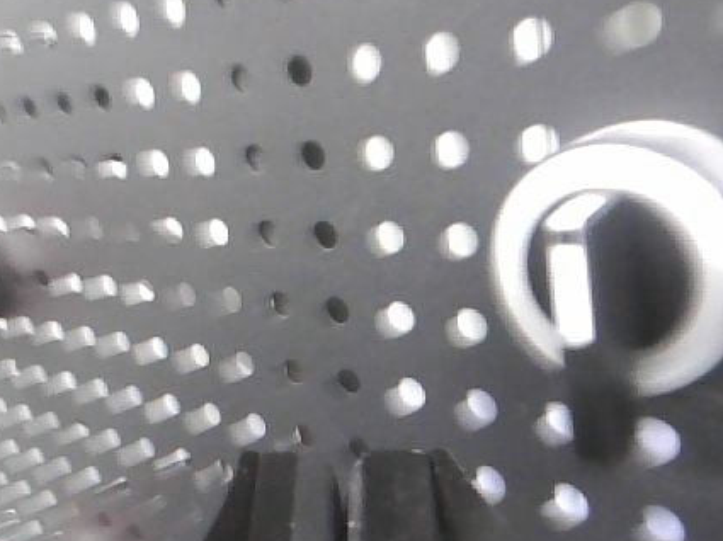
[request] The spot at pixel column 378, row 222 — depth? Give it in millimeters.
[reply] 172mm
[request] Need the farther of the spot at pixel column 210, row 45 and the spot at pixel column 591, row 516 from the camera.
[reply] the spot at pixel column 210, row 45
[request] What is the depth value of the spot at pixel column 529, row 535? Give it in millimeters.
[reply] 171mm
